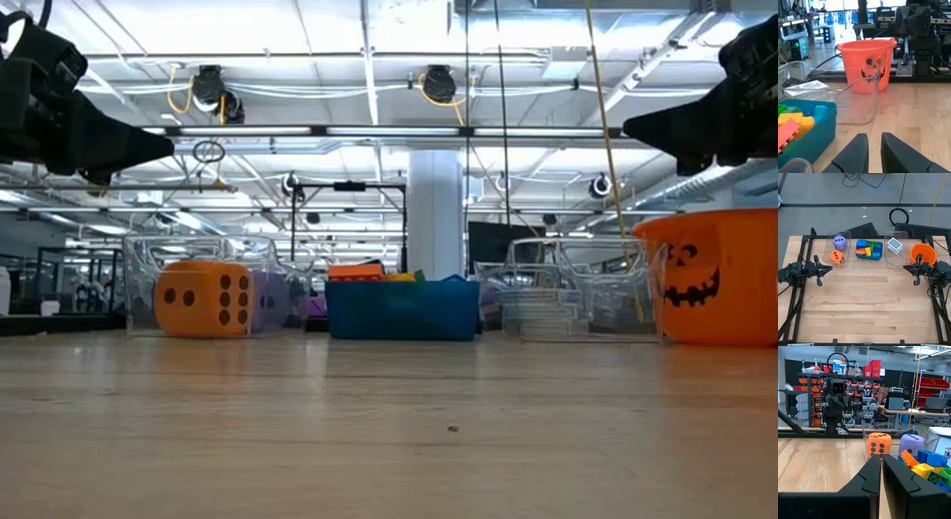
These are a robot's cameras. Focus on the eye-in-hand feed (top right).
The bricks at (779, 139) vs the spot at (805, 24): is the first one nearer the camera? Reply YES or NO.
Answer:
YES
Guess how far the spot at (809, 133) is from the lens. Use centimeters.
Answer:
approximately 34.8 cm
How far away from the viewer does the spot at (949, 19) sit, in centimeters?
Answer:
approximately 55.1 cm
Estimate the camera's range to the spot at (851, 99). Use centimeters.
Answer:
approximately 63.2 cm
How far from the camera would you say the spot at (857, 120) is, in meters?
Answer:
approximately 0.515 m
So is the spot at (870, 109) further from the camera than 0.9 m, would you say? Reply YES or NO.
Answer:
NO
